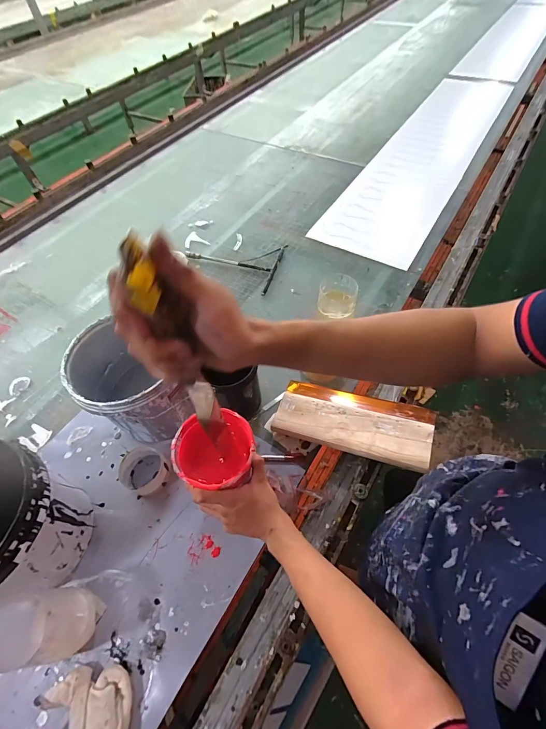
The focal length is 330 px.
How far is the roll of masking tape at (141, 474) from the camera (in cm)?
63.5
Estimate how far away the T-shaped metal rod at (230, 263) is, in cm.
98.3
